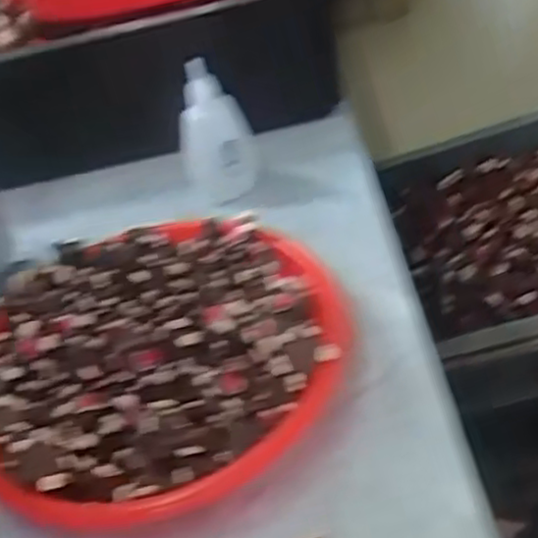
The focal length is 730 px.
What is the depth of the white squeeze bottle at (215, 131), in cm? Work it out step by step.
Opposite edges: (192, 59), (233, 201)
True size ~ 9.5 cm
Size in the image = sqrt((233 - 192)**2 + (201 - 59)**2) = 148 px
Distance = focal length * true size / size in the image = 730 * 9.5 / 148 = 46.9 cm
